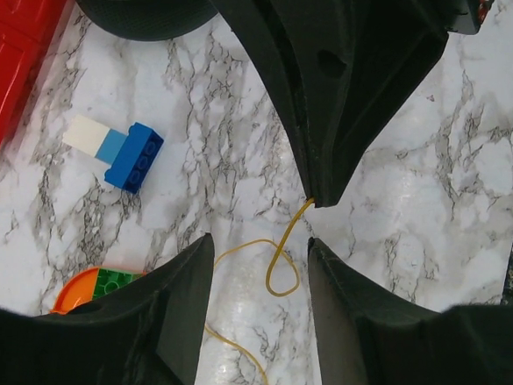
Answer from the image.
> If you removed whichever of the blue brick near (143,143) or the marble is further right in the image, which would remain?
the blue brick
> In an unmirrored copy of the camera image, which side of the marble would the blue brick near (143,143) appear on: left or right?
left
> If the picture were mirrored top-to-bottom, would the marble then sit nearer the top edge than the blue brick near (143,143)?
yes
